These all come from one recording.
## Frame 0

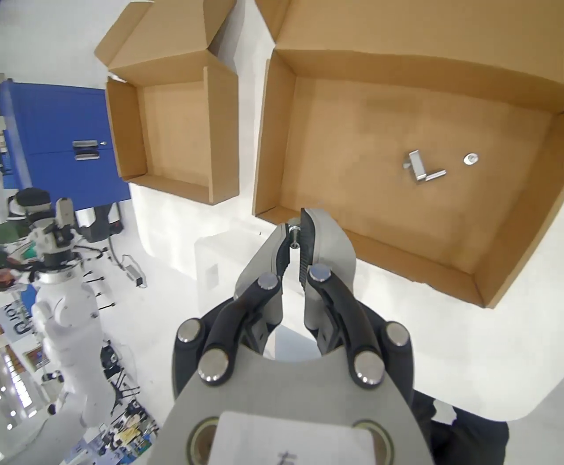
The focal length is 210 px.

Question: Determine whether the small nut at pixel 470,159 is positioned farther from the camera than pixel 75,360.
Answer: no

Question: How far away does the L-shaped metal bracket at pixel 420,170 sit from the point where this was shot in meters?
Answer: The camera is 0.245 m from the L-shaped metal bracket at pixel 420,170.

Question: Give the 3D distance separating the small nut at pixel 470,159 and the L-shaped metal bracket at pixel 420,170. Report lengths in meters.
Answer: Just about 0.055 m.

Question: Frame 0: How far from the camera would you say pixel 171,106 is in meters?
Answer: Its depth is about 0.426 m.

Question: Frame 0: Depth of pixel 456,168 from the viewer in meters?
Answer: About 0.246 m from the camera.

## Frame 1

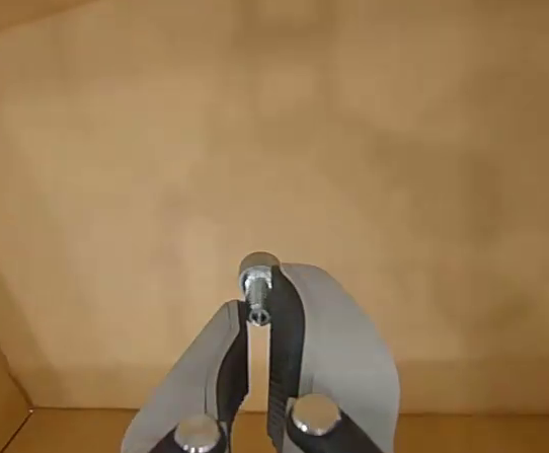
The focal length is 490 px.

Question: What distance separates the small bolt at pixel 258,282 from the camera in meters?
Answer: Maybe 0.126 m.

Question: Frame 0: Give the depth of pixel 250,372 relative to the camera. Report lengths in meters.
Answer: It's 0.058 m away.

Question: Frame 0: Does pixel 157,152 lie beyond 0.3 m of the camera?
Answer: yes

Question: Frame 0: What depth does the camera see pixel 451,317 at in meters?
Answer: 0.302 m.

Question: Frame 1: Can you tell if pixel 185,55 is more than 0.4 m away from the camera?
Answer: no

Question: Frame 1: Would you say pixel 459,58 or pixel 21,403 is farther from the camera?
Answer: Looks like pixel 21,403.

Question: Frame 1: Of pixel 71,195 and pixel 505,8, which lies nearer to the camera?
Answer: Pixel 505,8.

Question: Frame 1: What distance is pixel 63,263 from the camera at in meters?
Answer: 0.230 m.

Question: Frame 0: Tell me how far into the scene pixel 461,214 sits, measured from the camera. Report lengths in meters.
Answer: Approximately 0.256 m.

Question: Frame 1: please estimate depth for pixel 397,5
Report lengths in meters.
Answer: Roughly 0.165 m from the viewpoint.

